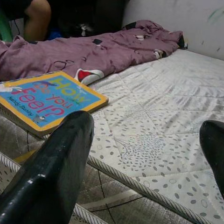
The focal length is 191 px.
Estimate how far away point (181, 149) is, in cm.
35.1
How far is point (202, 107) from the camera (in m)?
0.54
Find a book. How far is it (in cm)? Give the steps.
Position in the image: (42, 97)
Edges: (1, 113), (102, 94)
Apparent size = sqrt((102 - 1)^2 + (113 - 94)^2) = 103 px
True size: about 20.5 cm
Distance from the camera = focal length * true size / apparent size = 191 * 20.5 / 103 = 38.0 cm
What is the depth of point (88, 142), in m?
0.09
